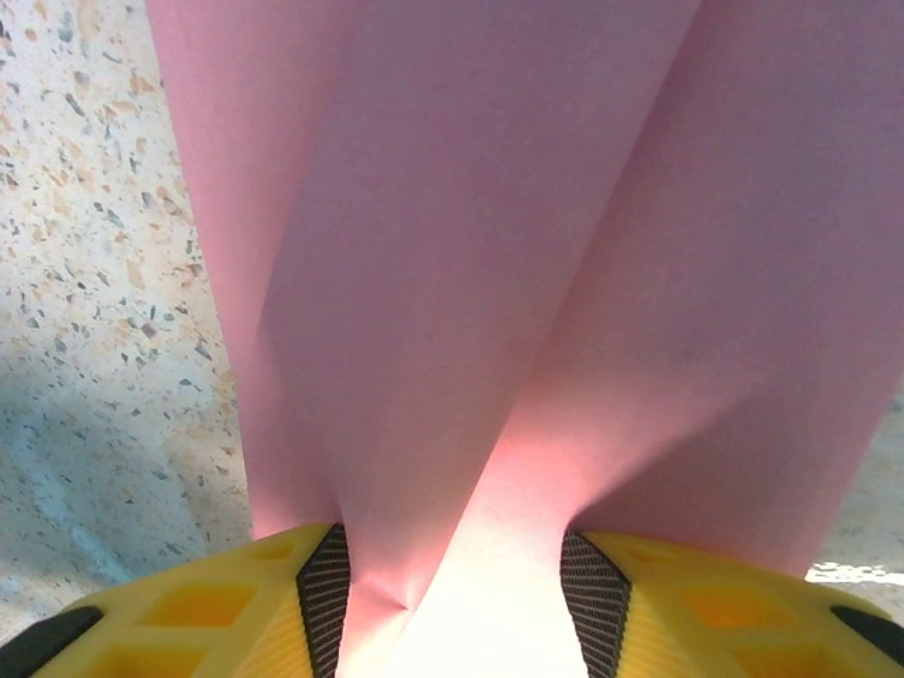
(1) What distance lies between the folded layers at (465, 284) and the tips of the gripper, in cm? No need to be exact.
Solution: 5cm
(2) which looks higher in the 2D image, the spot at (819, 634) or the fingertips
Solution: the fingertips
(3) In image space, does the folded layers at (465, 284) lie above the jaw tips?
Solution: yes
